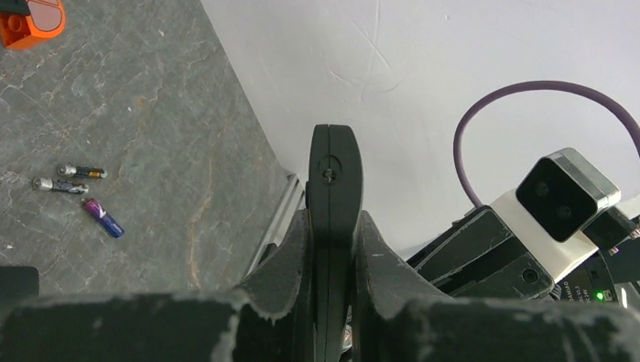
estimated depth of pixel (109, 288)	36.6 centimeters
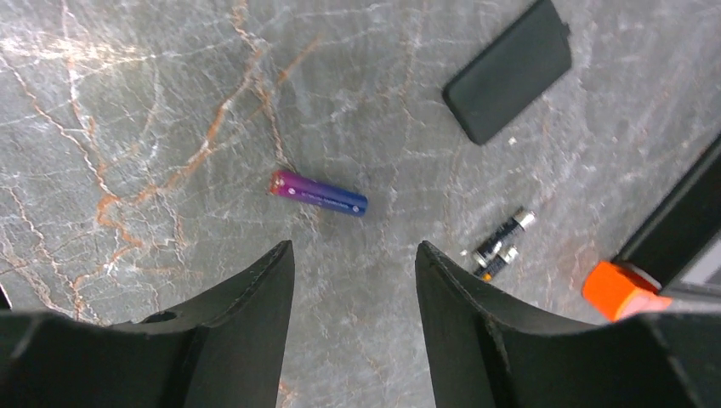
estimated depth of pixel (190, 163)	13.9 centimeters
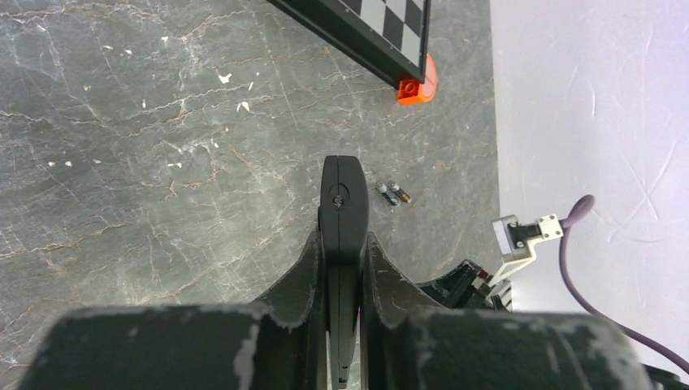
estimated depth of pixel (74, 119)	19.6 centimeters
